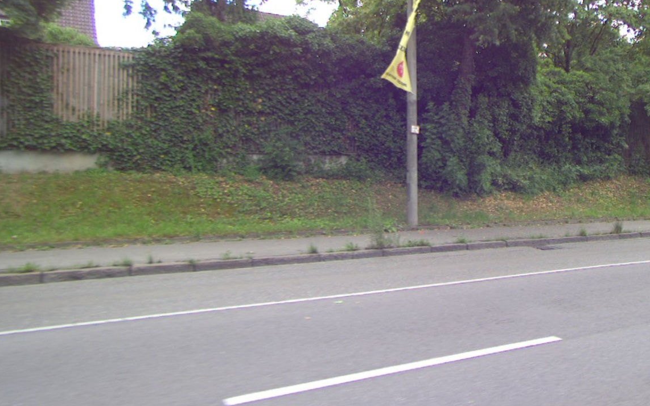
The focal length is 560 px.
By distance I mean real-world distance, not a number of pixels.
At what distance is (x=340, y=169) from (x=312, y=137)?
4.16 feet

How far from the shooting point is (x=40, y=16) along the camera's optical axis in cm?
1417

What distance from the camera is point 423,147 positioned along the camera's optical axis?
16385 mm

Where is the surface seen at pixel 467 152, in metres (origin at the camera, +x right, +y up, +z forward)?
(4.43, 1.49, 16.99)

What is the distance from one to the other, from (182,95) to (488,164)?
8912 millimetres

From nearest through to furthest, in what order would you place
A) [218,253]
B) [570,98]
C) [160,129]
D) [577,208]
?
[218,253], [160,129], [577,208], [570,98]

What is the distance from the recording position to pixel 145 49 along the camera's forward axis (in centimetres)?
1475

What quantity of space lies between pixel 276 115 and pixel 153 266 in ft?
25.9

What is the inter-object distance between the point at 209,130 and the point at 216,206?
2.65 meters

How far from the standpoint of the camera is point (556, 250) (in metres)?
10.6

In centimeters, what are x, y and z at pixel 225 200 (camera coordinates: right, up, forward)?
(-238, 7, 1410)

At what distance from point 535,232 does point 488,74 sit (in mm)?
6511

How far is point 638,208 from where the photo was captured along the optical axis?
1797 cm

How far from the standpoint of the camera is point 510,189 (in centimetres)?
1796

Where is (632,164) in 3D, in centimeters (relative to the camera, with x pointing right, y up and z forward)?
(1311, 156, 2242)

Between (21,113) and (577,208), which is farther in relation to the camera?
(577,208)

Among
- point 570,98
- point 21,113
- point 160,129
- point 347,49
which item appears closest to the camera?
point 21,113

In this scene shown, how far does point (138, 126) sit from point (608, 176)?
670 inches

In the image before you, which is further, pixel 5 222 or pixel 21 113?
pixel 21 113

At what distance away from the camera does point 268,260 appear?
9.99 m

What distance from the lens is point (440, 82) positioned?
17000 millimetres

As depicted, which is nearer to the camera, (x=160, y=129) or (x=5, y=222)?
(x=5, y=222)

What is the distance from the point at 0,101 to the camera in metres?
13.8
